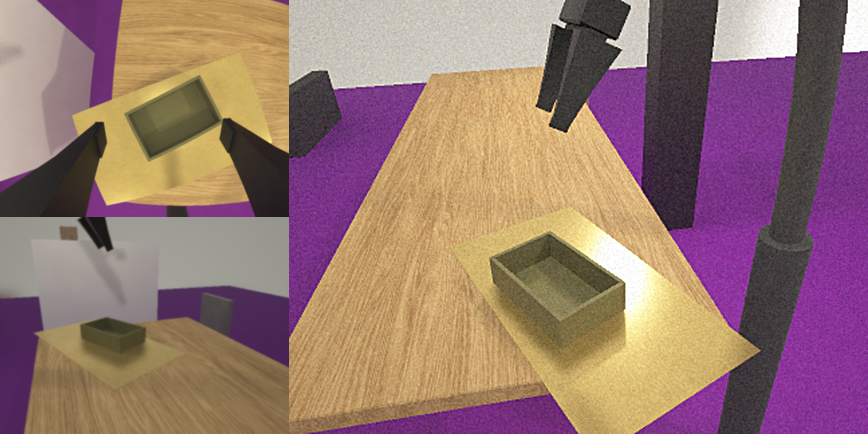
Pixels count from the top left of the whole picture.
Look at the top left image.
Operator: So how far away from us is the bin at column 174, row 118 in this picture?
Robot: around 0.421 meters
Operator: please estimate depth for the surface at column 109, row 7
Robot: around 1.151 meters
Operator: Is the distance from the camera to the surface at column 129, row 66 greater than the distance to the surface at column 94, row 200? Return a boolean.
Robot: false
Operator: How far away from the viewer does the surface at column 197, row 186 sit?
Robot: around 0.411 meters
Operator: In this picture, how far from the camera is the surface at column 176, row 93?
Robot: around 0.422 meters
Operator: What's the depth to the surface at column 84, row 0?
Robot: around 1.179 meters
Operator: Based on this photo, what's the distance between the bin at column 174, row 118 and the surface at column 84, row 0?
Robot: around 1.277 meters
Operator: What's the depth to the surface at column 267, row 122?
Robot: around 0.395 meters
